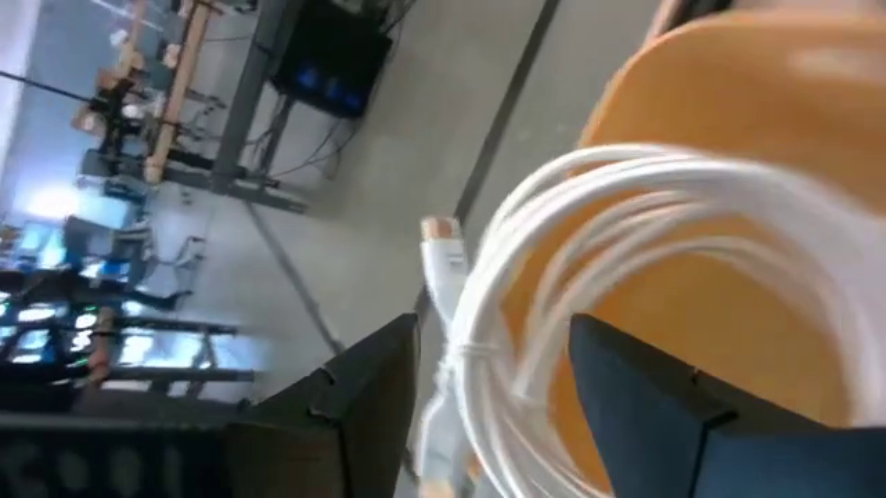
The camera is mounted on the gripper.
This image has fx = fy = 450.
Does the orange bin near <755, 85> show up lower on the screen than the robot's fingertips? no
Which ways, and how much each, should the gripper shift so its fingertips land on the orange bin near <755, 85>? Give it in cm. right 11.5, then up 5.8, then forward 9.7
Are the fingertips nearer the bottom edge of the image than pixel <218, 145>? yes
